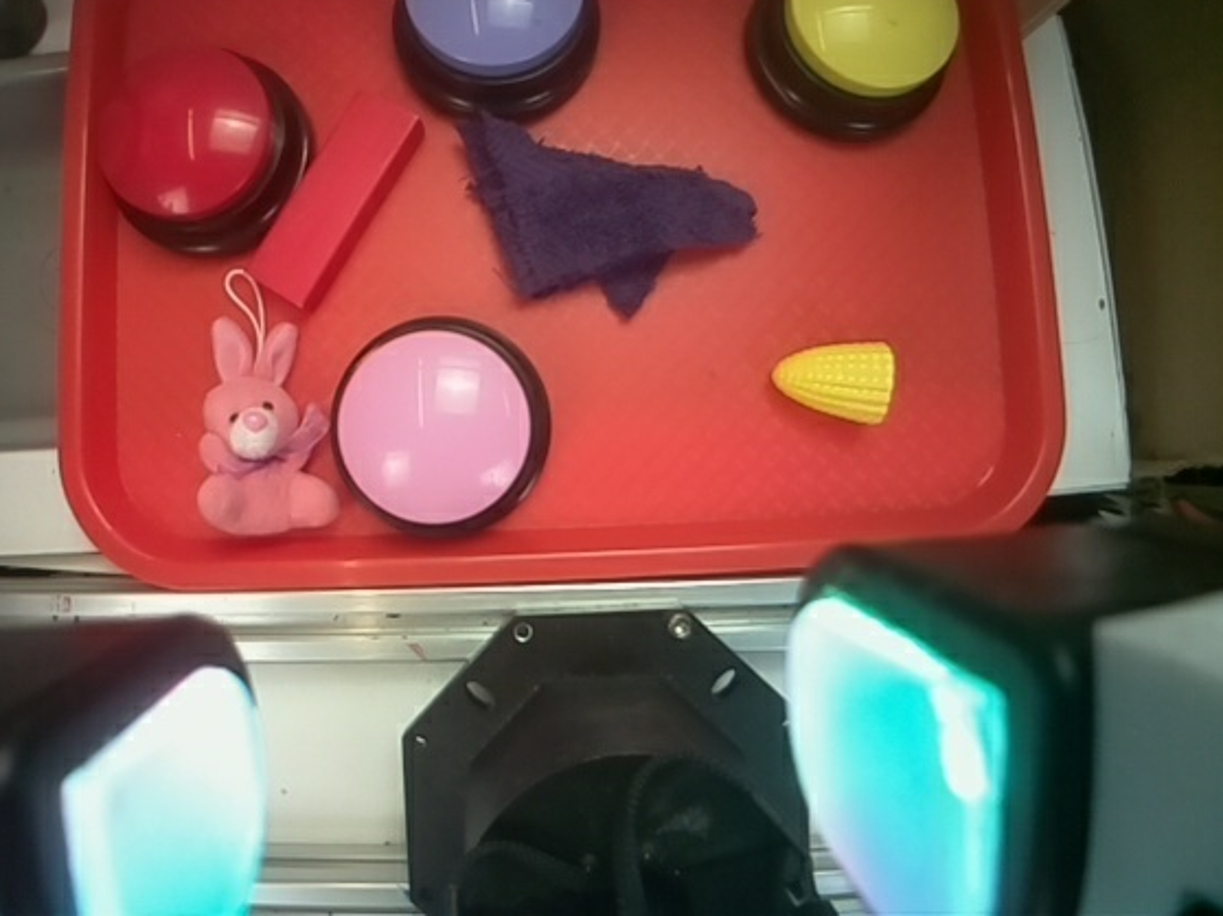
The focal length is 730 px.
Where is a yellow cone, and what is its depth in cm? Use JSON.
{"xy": [842, 380], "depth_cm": 27.0}
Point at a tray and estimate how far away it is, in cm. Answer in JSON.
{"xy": [910, 242], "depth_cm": 30.0}
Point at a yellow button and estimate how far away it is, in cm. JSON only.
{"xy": [871, 5], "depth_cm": 26.5}
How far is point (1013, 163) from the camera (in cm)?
28.9
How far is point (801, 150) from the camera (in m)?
0.301
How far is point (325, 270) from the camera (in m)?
0.291
